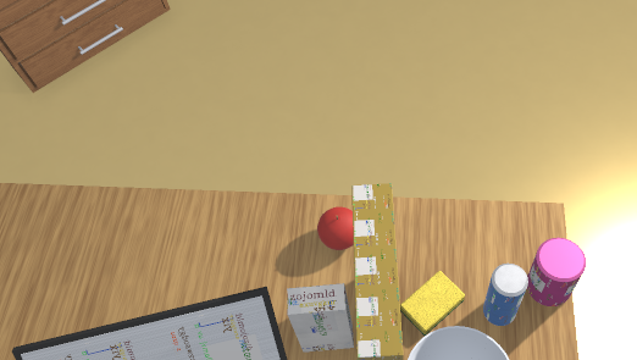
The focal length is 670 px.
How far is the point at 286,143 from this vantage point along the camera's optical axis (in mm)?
2137

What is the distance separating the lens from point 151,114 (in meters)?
2.259

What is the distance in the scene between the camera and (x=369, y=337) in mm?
783

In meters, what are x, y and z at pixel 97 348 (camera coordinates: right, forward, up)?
(-0.306, 0.951, -0.233)

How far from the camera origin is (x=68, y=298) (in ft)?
3.885

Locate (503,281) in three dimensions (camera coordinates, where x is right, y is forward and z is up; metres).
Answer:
(0.271, 0.968, -0.148)

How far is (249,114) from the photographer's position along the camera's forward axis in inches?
87.20

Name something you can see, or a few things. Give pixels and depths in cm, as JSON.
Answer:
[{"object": "can", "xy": [504, 294], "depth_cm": 96.1}, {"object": "box", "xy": [320, 317], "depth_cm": 95.6}]

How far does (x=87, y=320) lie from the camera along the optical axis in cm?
115.9

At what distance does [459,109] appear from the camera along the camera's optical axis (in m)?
2.133

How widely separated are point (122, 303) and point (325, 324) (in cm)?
39.2

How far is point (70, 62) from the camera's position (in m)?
2.367
